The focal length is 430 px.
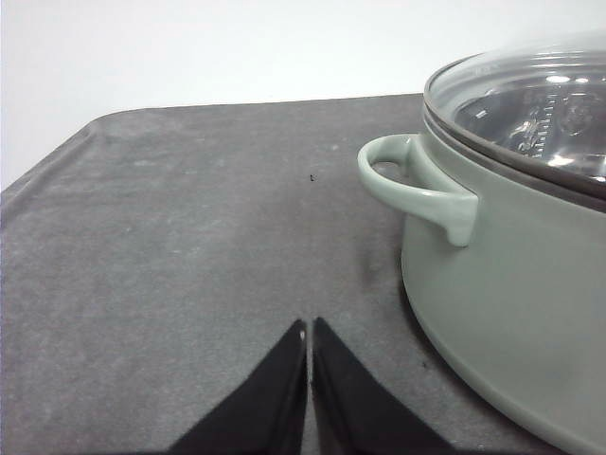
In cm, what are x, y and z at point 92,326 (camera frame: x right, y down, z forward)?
(-15.6, 7.0, 30.3)

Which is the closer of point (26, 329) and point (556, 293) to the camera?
point (556, 293)

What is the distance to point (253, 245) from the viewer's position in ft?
1.229

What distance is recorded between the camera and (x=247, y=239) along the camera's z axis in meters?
0.384

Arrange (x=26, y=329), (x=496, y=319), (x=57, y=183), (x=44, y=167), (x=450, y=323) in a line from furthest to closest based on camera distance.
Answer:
(x=44, y=167)
(x=57, y=183)
(x=26, y=329)
(x=450, y=323)
(x=496, y=319)

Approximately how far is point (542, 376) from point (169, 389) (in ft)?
0.654

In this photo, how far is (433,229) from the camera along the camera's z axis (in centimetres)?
20.9

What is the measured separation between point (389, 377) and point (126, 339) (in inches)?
6.89

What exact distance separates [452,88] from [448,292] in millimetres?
126

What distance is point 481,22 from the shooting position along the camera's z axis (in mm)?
677

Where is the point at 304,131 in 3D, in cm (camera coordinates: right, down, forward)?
(-1.5, -13.6, 61.3)

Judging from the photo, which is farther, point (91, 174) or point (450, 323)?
point (91, 174)

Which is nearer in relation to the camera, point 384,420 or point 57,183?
point 384,420

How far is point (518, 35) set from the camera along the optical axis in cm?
69.0

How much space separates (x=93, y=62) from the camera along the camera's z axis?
693 millimetres

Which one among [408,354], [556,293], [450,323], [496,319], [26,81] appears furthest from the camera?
[26,81]

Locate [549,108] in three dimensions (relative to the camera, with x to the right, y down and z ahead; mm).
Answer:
(164, -83, 302)

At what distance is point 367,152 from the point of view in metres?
0.216

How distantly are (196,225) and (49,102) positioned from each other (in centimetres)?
49.9

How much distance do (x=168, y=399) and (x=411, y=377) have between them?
0.142 m

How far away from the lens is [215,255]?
0.366 meters

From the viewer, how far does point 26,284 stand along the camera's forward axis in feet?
1.133

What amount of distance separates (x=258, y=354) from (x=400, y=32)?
586 millimetres
